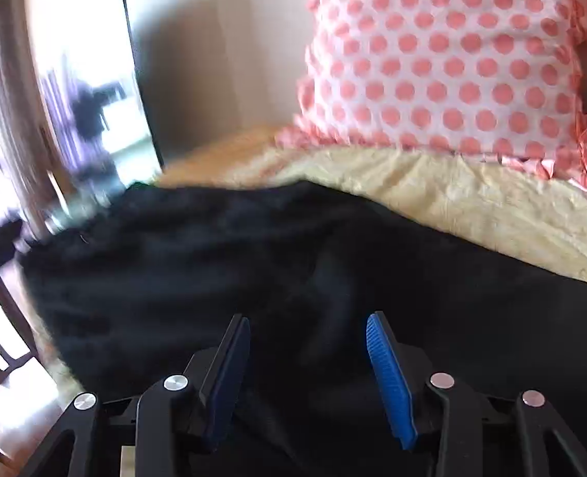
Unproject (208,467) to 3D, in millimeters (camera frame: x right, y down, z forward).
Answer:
(-43, 112, 122)

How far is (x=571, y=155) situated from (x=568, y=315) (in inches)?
10.41

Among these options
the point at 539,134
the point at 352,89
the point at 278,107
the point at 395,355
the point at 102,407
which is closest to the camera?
the point at 102,407

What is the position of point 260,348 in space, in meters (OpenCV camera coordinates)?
(-0.020, 0.066, 0.183)

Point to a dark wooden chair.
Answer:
[9, 307]

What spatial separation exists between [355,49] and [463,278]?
0.377m

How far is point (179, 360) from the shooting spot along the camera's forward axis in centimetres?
18.2

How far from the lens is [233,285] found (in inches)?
9.09

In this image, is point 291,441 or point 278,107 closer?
point 291,441

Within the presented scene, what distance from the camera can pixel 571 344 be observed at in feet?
0.416

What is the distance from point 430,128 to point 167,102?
0.872 meters

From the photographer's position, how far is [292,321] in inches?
7.74

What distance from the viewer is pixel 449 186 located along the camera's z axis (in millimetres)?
313

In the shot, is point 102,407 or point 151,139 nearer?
point 102,407

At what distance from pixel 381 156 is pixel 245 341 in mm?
369

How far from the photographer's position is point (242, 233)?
26.9cm

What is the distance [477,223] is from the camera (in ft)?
0.819

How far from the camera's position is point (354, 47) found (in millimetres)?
406
